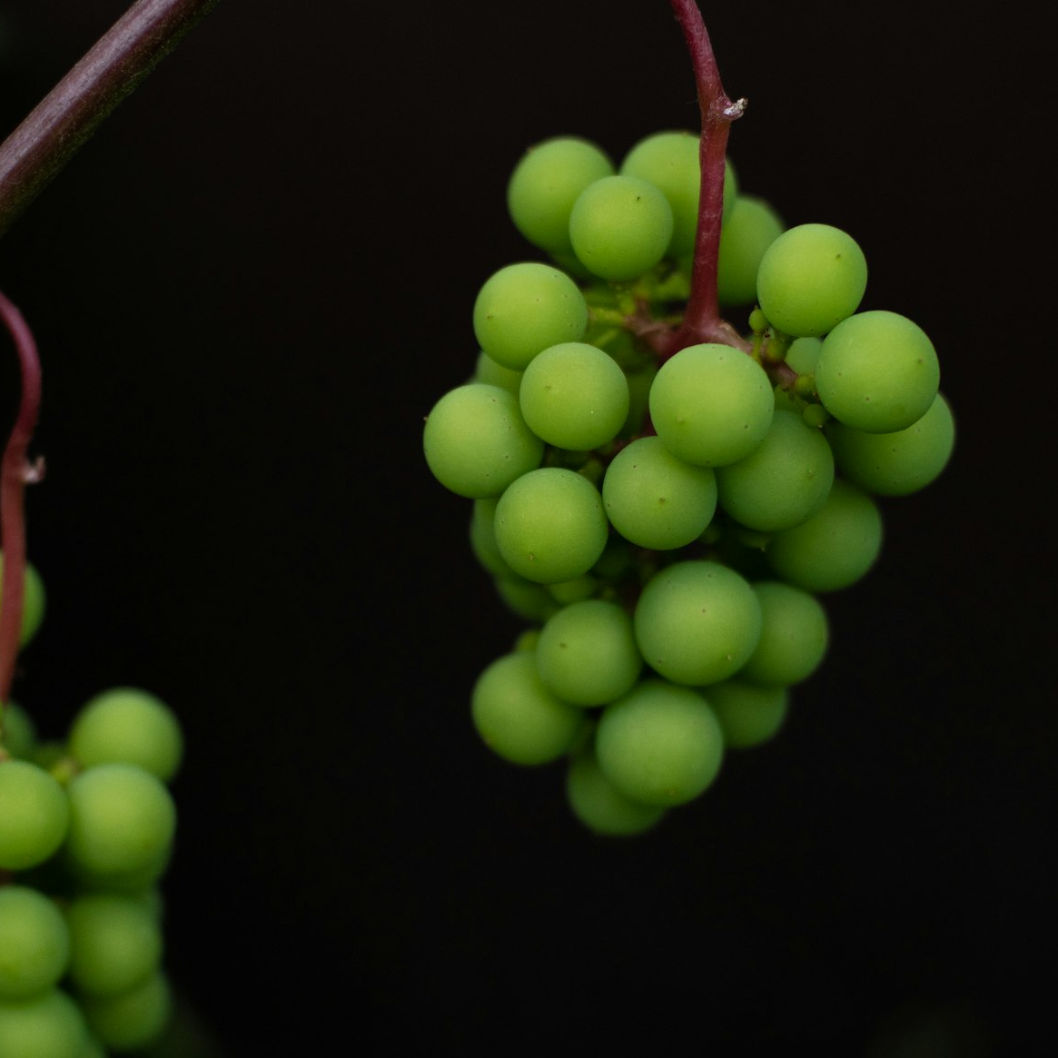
In camera coordinates, the green grape at <697, 623> has a depth of 8.9 inches.
Looking through the camera, the surface at <608, 233> is about 9.0 inches away.
From the lens, the grape cluster at <671, 468> is about 8.7 inches away.
